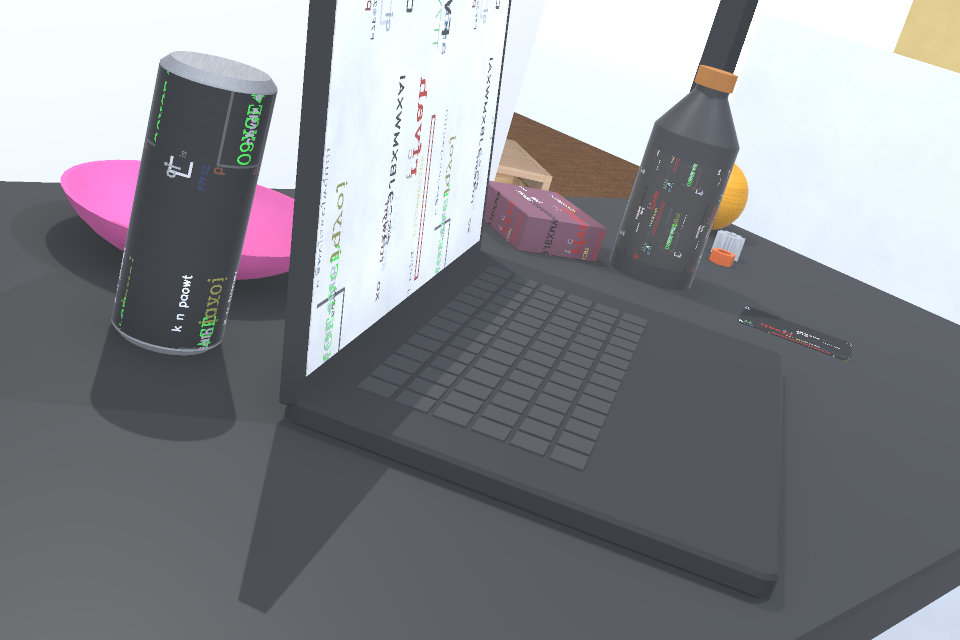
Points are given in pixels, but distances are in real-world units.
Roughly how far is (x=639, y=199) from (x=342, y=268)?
41.7cm

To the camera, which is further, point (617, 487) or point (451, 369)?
point (451, 369)

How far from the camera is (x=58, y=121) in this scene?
1025 mm

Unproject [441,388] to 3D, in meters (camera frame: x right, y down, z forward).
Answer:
(-0.019, 0.033, 0.574)

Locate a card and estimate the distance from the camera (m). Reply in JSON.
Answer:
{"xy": [796, 333], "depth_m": 0.898}

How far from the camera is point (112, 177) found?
0.710 meters

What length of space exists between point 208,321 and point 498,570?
0.633ft

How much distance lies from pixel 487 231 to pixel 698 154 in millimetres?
173

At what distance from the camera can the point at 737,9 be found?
3498 mm

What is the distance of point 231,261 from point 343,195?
0.218ft

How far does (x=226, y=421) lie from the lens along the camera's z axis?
50.8 centimetres

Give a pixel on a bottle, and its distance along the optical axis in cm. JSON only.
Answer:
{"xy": [679, 186], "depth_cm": 89.0}

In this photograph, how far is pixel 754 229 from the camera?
1.287 meters

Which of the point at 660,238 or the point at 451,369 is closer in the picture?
the point at 451,369

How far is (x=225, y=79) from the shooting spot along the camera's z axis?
51.2 cm

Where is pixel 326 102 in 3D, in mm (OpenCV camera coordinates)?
(-63, -90, 487)

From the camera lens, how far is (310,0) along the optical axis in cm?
47.1

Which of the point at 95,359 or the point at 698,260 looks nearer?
the point at 95,359

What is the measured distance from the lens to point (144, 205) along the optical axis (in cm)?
53.3
